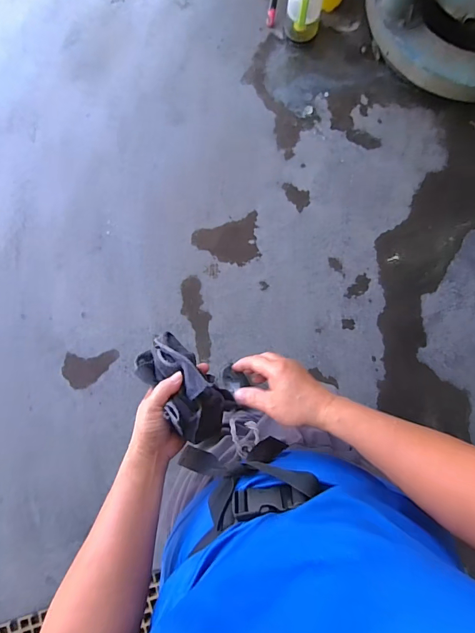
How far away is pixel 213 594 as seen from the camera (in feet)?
0.948

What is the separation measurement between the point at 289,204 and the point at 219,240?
1.037 ft

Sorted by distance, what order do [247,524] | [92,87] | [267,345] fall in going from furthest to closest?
[92,87]
[267,345]
[247,524]

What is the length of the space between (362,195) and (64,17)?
4.903 ft

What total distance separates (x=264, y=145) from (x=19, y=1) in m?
1.319

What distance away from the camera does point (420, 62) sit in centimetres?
138.7

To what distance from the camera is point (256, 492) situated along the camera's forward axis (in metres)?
0.430

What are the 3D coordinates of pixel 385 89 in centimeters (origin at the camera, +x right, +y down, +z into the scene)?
(61.3, -93.3, 152.5)

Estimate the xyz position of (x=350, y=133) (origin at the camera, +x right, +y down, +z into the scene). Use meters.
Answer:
(0.462, -0.745, 1.514)

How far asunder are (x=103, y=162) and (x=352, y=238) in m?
1.033

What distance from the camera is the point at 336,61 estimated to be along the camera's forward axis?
155.7cm

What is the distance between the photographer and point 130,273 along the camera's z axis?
58.60 inches

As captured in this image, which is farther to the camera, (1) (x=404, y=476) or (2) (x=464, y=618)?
(1) (x=404, y=476)

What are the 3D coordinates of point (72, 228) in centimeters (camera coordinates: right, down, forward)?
(-64.7, -35.2, 151.7)

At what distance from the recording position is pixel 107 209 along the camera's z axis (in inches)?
59.68

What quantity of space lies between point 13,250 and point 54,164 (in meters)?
0.385

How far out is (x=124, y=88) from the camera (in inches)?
60.41

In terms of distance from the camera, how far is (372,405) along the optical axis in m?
1.436

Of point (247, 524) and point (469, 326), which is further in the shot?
point (469, 326)

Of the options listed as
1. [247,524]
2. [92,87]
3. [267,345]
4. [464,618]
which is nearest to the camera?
[464,618]

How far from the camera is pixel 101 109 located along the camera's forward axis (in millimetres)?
1552

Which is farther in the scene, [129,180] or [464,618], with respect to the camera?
[129,180]

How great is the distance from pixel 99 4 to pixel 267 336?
5.278ft
